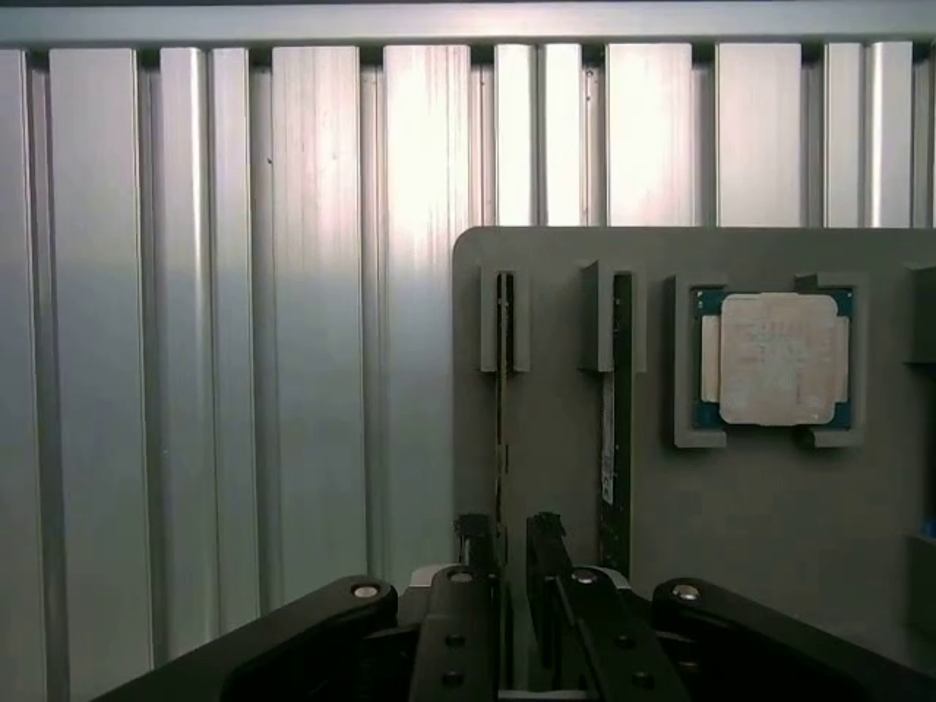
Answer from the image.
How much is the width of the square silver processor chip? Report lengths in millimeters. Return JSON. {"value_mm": 42}
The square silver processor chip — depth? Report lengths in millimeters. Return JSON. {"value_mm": 186}
